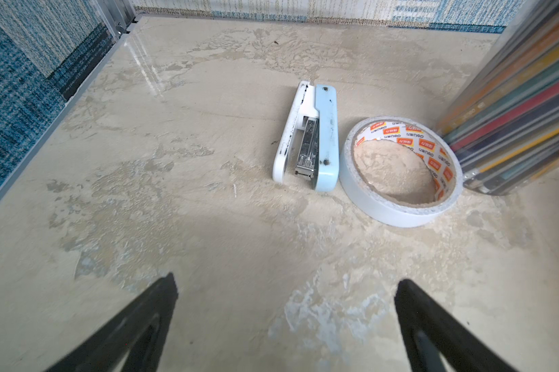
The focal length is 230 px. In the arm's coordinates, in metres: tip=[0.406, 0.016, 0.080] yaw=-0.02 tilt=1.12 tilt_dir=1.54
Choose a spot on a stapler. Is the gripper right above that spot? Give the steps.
Stapler: pixel (307, 137)
Spot straight below the gripper: (286, 310)
Offset right in the image ≈ 0.017 m
Offset up in the image ≈ 0.112 m
Image right, in the arm's axes = (cos(yaw), sin(yaw)) = (cos(-0.02), sin(-0.02)) = (1.000, -0.020)
Image up, in the arm's axes = (-sin(yaw), cos(yaw)) = (0.020, 1.000)
Move = offset right · image right + offset up · image up = 0.017 · (1.000, -0.020) + 0.112 · (0.020, 1.000) = (0.019, 0.112) m
Target = tip + move = (0.406, 0.016) + (0.019, 0.112) = (0.425, 0.128) m
Distance to move = √(0.019² + 0.112²) = 0.114 m
Lined up (within 0.02 m)? 0.114 ≥ 0.02, so no
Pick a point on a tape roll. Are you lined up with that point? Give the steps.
Tape roll: pixel (399, 172)
Spot straight below the gripper: (286, 310)
Offset right in the image ≈ 0.098 m
Offset up in the image ≈ 0.096 m
Image right, in the arm's axes = (cos(yaw), sin(yaw)) = (cos(-0.02), sin(-0.02)) = (1.000, -0.020)
Image up, in the arm's axes = (-sin(yaw), cos(yaw)) = (0.020, 1.000)
Move = offset right · image right + offset up · image up = 0.098 · (1.000, -0.020) + 0.096 · (0.020, 1.000) = (0.100, 0.094) m
Target = tip + move = (0.406, 0.016) + (0.100, 0.094) = (0.506, 0.110) m
Distance to move = √(0.100² + 0.094²) = 0.137 m
Lined up (within 0.02 m)? 0.137 ≥ 0.02, so no
